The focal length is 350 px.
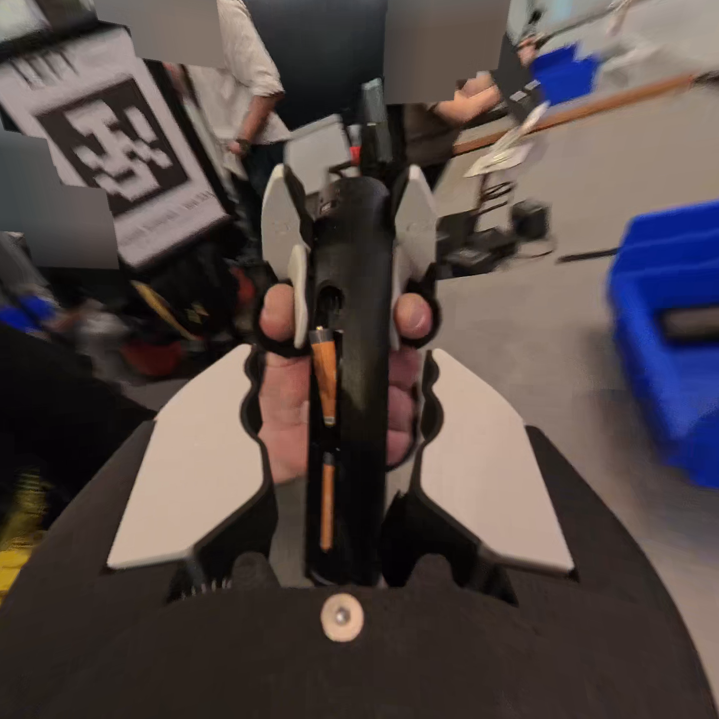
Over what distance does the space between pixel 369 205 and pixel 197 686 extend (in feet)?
0.51

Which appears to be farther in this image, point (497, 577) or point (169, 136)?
point (169, 136)

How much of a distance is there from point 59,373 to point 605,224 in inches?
34.50

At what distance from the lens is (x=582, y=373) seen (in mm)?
331

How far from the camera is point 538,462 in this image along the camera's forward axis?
0.08 m

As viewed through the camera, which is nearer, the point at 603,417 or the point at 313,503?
the point at 313,503

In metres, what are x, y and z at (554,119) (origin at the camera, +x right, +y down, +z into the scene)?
(0.704, -0.872, 1.352)

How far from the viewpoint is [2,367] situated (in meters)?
0.27

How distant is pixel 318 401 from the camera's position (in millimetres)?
152

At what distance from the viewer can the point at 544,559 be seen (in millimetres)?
61

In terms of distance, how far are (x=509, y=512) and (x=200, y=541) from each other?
5.9cm

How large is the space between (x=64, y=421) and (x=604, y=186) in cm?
106.2

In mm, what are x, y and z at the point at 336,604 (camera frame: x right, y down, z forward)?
(-4, 36, 50)

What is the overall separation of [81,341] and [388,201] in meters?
2.13

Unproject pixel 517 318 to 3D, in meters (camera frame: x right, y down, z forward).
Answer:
(0.184, -0.047, 0.424)

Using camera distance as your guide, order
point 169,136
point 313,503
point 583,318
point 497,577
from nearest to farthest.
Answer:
point 497,577, point 313,503, point 583,318, point 169,136

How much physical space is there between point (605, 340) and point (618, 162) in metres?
0.82

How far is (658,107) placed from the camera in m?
1.15

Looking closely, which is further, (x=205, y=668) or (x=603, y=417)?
(x=603, y=417)

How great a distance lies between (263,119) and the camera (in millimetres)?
1683

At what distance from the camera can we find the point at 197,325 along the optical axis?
1.56 meters

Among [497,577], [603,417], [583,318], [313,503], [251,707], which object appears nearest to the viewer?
[251,707]

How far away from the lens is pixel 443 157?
188.8cm
